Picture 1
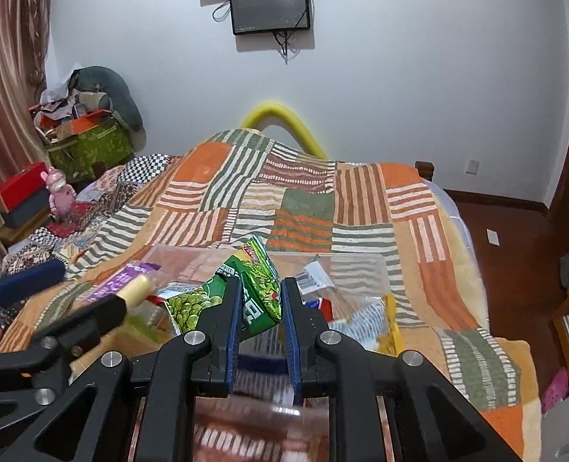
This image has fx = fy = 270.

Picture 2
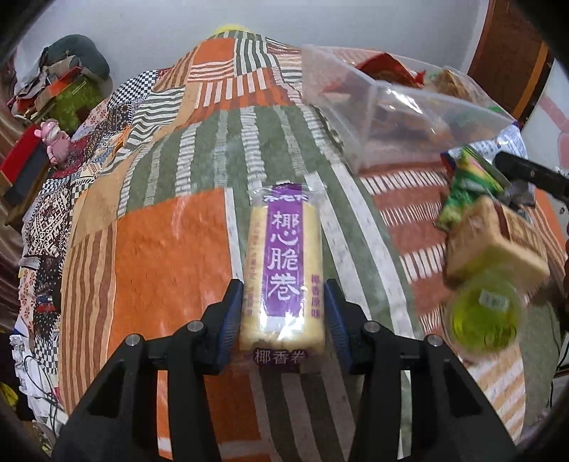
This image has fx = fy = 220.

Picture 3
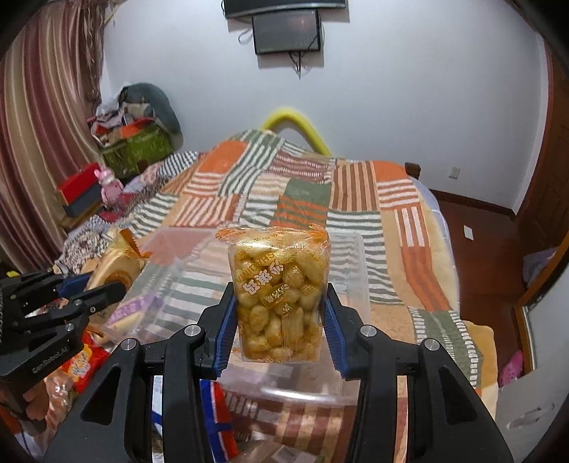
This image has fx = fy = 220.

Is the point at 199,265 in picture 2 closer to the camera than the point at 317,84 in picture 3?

Yes

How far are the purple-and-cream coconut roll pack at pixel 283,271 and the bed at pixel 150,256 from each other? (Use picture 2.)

10.8 cm

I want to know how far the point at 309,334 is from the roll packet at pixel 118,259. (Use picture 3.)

15.1 cm

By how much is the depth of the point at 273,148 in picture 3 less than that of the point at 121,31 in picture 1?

38.6 cm

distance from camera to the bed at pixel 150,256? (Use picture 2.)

14.4 cm

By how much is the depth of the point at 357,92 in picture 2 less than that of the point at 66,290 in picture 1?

20.2 cm

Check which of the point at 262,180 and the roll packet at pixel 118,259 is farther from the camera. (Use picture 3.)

The point at 262,180

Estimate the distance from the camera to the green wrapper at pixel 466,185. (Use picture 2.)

11.0 cm

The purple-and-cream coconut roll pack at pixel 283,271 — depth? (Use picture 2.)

11.3 cm

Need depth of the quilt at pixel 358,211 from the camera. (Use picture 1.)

54.9 cm

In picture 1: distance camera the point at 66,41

107.2 cm

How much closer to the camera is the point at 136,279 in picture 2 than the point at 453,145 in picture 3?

90.9 cm

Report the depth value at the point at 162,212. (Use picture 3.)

54.2 cm

